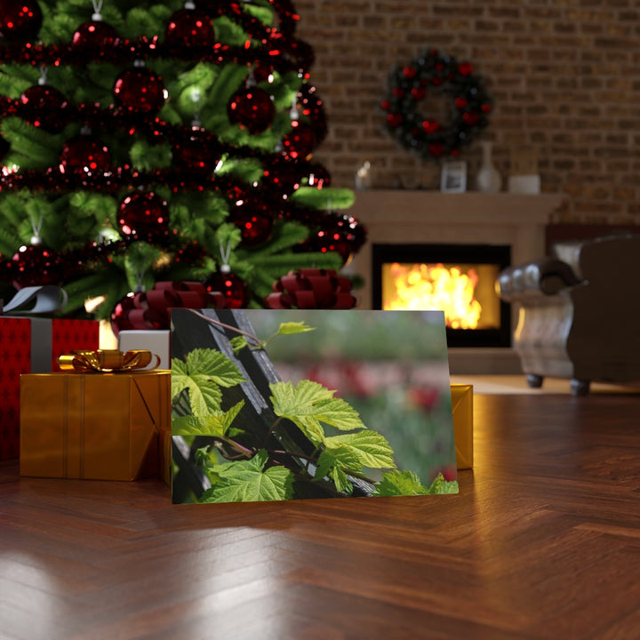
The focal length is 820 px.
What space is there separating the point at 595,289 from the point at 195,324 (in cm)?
304

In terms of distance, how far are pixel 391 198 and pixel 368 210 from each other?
0.18 m

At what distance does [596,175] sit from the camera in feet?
20.8

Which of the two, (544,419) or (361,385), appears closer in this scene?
(361,385)

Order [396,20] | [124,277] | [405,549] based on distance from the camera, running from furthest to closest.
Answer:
[396,20] > [124,277] > [405,549]

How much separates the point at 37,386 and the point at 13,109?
119 cm

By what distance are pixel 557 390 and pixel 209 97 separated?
94.2 inches

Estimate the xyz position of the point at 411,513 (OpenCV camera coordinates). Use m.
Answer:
(0.13, 0.28, 1.20)

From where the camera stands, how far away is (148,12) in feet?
8.58

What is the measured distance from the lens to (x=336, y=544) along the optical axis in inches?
40.3

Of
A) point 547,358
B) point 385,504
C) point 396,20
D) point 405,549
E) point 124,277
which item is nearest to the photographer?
point 405,549

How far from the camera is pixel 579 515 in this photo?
1.20 metres

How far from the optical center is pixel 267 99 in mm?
2646

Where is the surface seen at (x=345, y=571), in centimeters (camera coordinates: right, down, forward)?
(3, 28, 91)

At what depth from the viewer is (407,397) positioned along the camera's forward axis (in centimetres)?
136

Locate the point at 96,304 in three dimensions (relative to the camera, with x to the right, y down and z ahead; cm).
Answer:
(-75, -5, 277)

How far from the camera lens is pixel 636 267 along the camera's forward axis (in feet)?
13.2

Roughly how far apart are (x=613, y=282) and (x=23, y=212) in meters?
2.75

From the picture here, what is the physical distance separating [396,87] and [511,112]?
36.9 inches

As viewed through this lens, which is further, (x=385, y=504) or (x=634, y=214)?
(x=634, y=214)

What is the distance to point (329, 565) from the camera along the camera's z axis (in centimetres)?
93

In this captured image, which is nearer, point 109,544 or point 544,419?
point 109,544

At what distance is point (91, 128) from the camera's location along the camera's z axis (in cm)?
249
